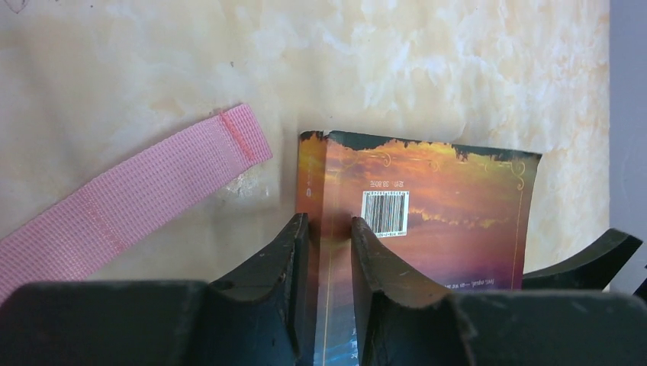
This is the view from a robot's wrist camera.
The vector from the surface at (406,242) to the surface at (606,105) has a length of 388 mm.
From the camera's viewpoint, the farther of the surface at (548,226) and the surface at (586,269) is the surface at (548,226).
By my estimate, the surface at (606,105) is 391 mm from the camera.
The image puts the surface at (406,242) at a depth of 170 mm.
The depth at the surface at (253,33) is 142 mm.
The estimated depth of the surface at (406,267) from the camera is 89 mm.
By my estimate, the surface at (579,40) is 328 mm from the camera.
